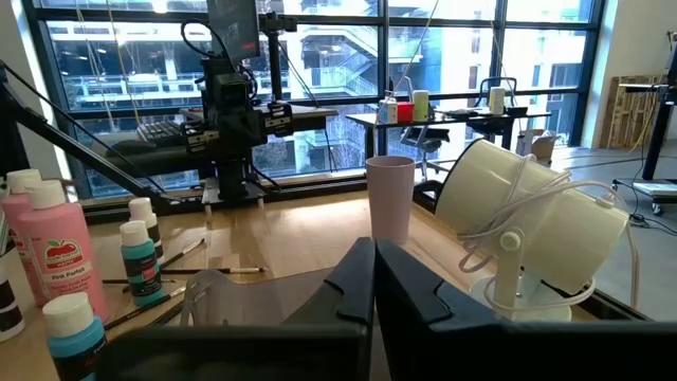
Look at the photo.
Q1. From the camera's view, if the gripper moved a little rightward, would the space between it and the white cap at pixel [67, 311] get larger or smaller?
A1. larger

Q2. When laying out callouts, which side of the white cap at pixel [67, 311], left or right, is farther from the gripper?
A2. left

